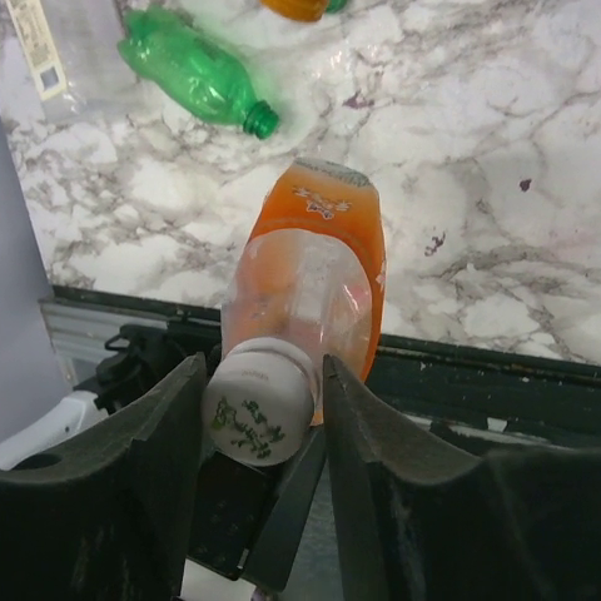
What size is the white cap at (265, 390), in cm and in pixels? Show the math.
Real size ≈ 3.4 cm
Edges: (232, 457), (289, 343)
Apparent size = √((289 − 232)² + (457 − 343)²) = 127 px
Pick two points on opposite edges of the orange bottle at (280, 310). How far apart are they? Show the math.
Real size ≈ 5.5 cm
Edges: (226, 300), (378, 330)
Apparent size = √((378 − 226)² + (330 − 300)²) = 155 px
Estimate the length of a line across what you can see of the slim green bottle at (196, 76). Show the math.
Real size ≈ 5.8 cm
Edges: (177, 103), (218, 48)
Apparent size = √((218 − 177)² + (103 − 48)²) = 69 px
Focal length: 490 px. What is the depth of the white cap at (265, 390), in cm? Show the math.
Depth = focal length × real size / apparent size = 490 × 3.4 / 127 = 13.1 cm
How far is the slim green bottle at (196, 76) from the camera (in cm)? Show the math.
Depth = focal length × real size / apparent size = 490 × 5.8 / 69 = 41.2 cm
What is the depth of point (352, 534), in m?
0.09
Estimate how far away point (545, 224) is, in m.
0.36
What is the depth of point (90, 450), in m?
0.08
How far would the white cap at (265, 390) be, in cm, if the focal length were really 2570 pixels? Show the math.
Depth = focal length × real size / apparent size = 2570 × 3.4 / 127 = 68.8 cm
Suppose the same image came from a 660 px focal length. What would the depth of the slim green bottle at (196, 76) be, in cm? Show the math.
Depth = focal length × real size / apparent size = 660 × 5.8 / 69 = 55.5 cm
